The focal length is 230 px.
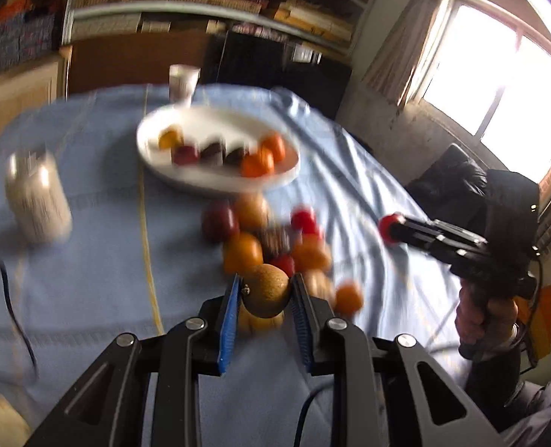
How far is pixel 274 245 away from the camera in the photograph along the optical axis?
0.763 feet

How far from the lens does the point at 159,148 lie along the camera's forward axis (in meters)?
0.30

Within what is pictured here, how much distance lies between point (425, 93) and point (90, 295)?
1.89 metres

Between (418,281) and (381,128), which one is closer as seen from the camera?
(418,281)

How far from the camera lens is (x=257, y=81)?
1.18m

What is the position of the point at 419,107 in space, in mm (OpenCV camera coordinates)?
(980, -779, 1186)

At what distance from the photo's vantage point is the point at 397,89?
114.1 cm

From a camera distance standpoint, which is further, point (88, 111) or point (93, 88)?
point (93, 88)

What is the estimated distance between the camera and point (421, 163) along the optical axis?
4.104 feet

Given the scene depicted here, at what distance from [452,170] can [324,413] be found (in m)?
1.38

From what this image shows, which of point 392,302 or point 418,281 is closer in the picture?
point 392,302

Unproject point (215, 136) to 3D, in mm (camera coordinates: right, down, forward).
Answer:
(-105, -154, 376)

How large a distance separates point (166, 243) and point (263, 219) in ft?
0.35

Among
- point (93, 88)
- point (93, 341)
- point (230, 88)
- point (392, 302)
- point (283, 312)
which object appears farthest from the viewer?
point (93, 88)

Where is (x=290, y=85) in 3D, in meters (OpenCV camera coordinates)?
(0.104, -0.883, 1.292)

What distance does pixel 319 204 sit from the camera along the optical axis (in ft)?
1.13

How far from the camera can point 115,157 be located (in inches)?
10.56

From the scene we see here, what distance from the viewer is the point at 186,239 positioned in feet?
0.74

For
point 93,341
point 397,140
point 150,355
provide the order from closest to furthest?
point 150,355 < point 93,341 < point 397,140

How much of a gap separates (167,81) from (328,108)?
113.9 centimetres

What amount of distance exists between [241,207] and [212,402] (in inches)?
7.41

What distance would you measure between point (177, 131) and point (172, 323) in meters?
0.26

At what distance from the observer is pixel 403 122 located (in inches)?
50.71
